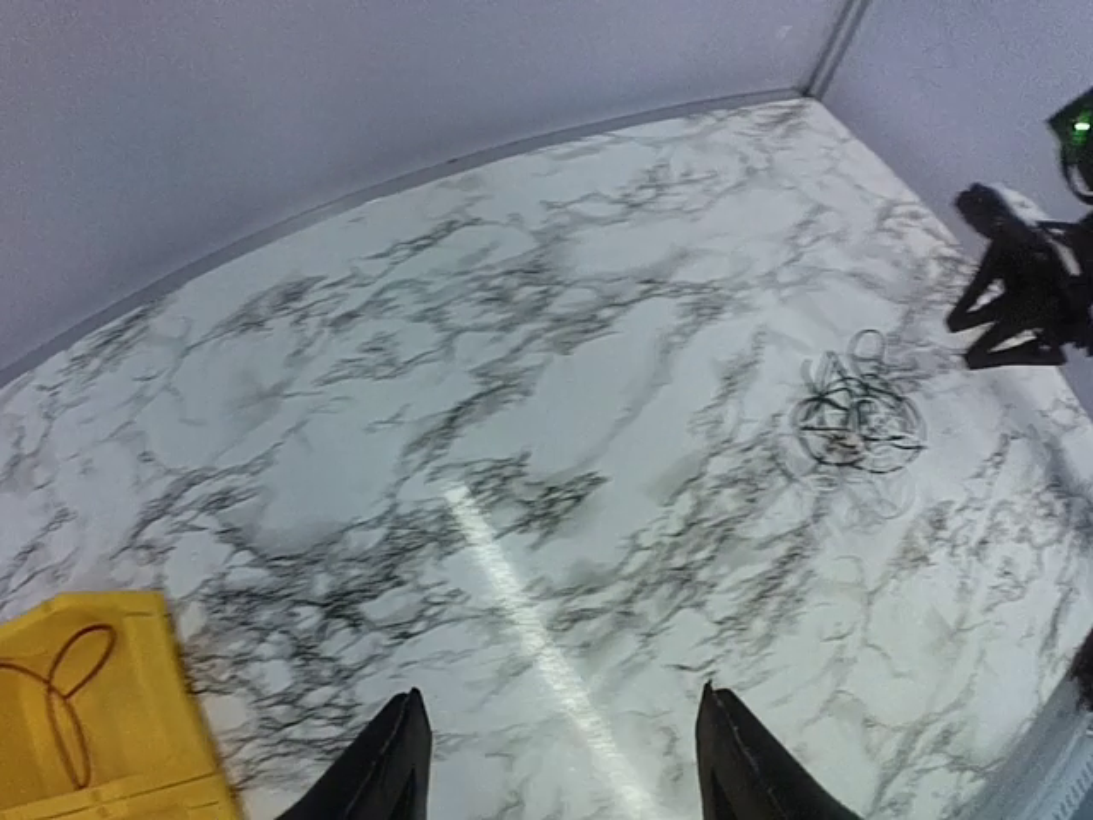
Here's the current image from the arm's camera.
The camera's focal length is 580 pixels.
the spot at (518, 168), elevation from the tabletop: 0.0 in
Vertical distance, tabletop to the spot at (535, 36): 4.3 in
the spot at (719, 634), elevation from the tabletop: 0.0 in
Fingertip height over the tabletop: 10.1 in
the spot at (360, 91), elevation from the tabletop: 3.8 in
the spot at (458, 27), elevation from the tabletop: 5.3 in
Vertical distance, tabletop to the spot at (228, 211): 1.0 in
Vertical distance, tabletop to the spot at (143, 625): 1.5 in
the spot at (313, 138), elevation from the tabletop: 2.6 in
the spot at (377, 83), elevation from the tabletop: 3.9 in
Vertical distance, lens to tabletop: 14.3 in
